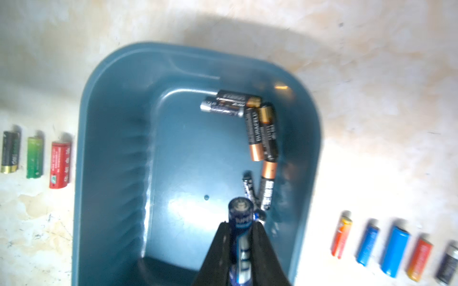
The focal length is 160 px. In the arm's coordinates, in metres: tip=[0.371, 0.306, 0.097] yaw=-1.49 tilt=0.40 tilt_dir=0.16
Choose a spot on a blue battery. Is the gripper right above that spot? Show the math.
Blue battery: at (240, 214)
Where the gripper would land: (234, 232)
Offset right in the picture: about 0.004 m
Offset up in the picture: about 0.019 m
Picture right, in the arm's axes = (cos(yaw), sin(yaw)) = (cos(-1.49), sin(-1.49)) = (0.081, -0.997)
Picture up, in the arm's axes = (-sin(yaw), cos(yaw)) = (0.997, 0.081)
Move = offset right * picture right + offset up * picture up = 0.004 * (0.081, -0.997) + 0.019 * (0.997, 0.081) = (0.019, -0.002) m
Goal = tip + move = (0.371, 0.306) + (0.019, -0.002) = (0.390, 0.304) m
Distance to move = sqrt(0.019^2 + (-0.002)^2) = 0.019 m
Lined up (within 0.02 m)? 0.019 < 0.02, so yes
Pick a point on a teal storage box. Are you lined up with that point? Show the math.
Teal storage box: at (111, 153)
Where the gripper would land: (234, 232)
Offset right in the picture: about -0.100 m
Offset up in the picture: about 0.037 m
Picture right, in the arm's axes = (cos(yaw), sin(yaw)) = (cos(-1.49), sin(-1.49)) = (0.081, -0.997)
Picture up, in the arm's axes = (-sin(yaw), cos(yaw)) = (0.997, 0.081)
Move = offset right * picture right + offset up * picture up = -0.100 * (0.081, -0.997) + 0.037 * (0.997, 0.081) = (0.029, 0.103) m
Goal = tip + move = (0.371, 0.306) + (0.029, 0.103) = (0.400, 0.409) m
Distance to move = sqrt(0.029^2 + 0.103^2) = 0.107 m
Lined up (within 0.02 m)? 0.107 >= 0.02, so no
